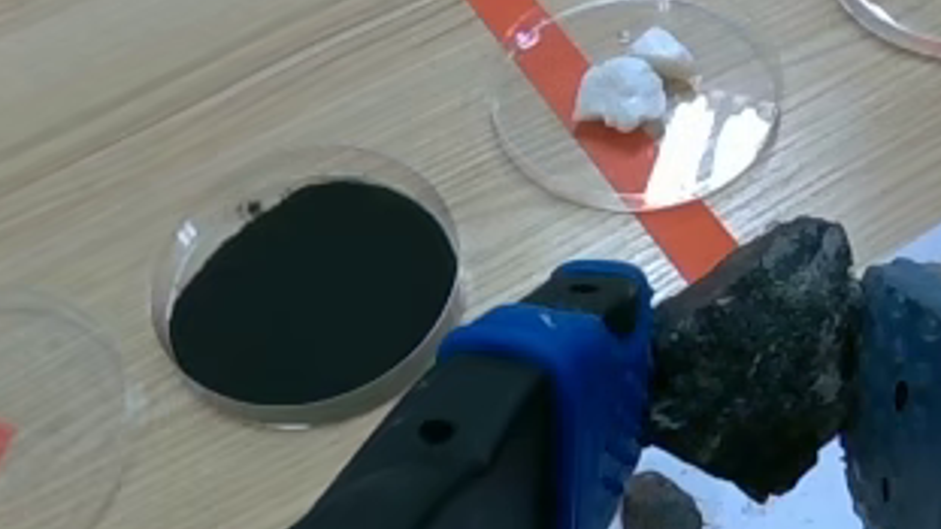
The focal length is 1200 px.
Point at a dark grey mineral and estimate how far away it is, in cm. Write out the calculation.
Pixel: (748, 343)
Opposite edges: (656, 351), (852, 363)
Apparent size = sqrt((852 - 656)^2 + (363 - 351)^2) = 196 px
Real size ≈ 2.4 cm
Depth = focal length * real size / apparent size = 1200 * 2.4 / 196 = 14.7 cm
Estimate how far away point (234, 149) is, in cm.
37.3
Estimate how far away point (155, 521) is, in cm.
31.0
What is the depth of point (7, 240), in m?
0.357
